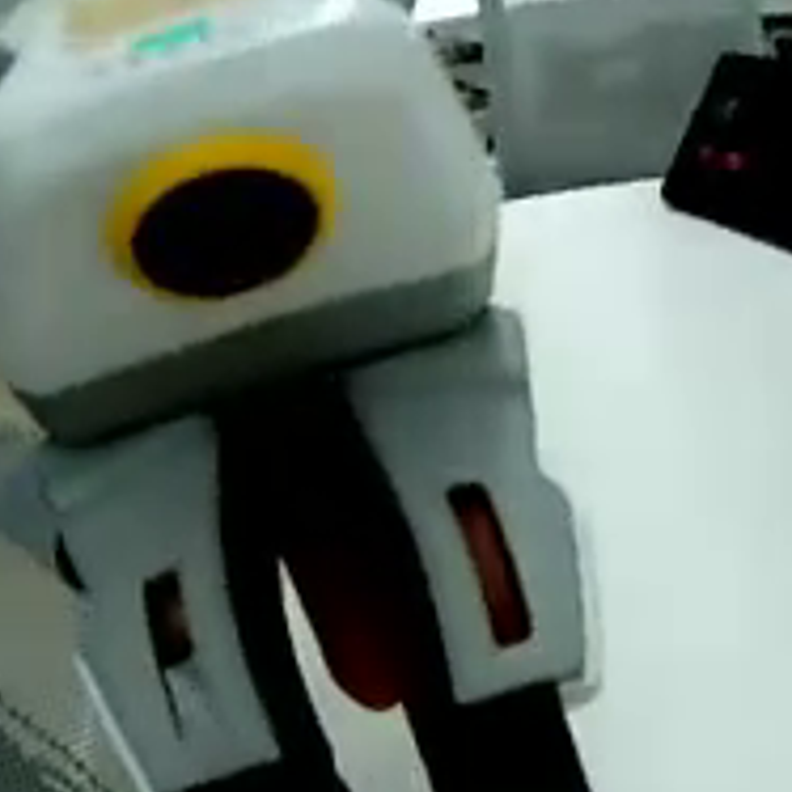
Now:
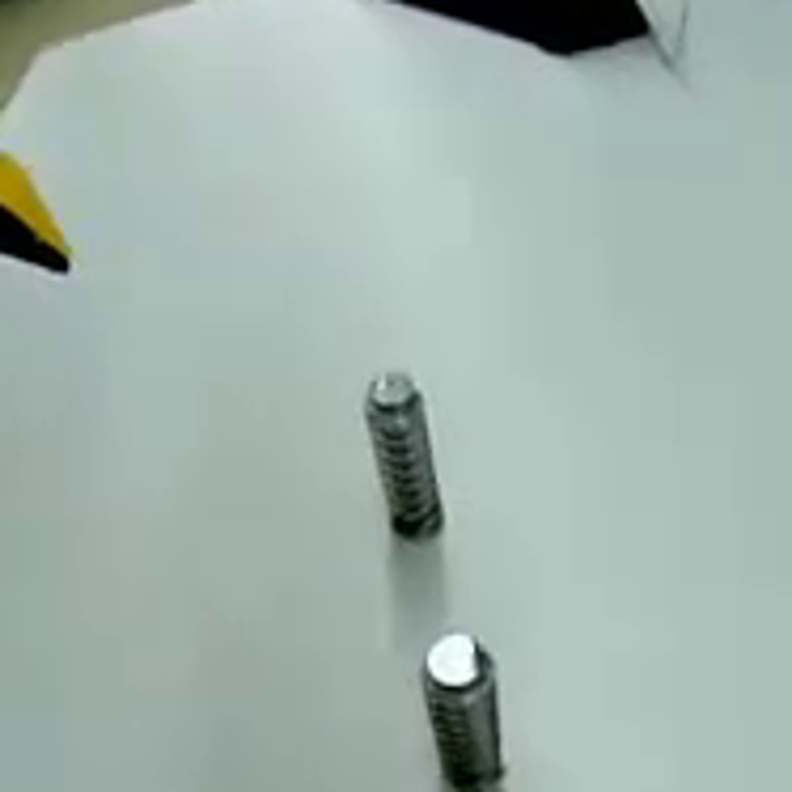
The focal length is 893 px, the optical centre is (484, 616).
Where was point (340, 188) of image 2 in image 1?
[725, 414]
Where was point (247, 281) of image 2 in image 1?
[667, 498]
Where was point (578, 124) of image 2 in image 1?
out of view
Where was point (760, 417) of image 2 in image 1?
out of view
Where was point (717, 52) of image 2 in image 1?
out of view
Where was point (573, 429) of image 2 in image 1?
out of view
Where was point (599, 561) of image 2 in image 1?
out of view
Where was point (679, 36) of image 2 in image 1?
out of view
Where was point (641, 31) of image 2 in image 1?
out of view
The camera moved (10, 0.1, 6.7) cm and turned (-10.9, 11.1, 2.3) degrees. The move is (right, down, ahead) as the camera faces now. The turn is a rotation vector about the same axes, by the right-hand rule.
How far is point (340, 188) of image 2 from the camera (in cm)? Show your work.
Same point in image 1: (725, 414)
Lens distortion: too large to triangulate
Depth by eye ≈ 37.3 cm
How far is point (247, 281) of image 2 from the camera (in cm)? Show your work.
Same point in image 1: (667, 498)
Lens distortion: too large to triangulate
Depth by eye ≈ 34.1 cm
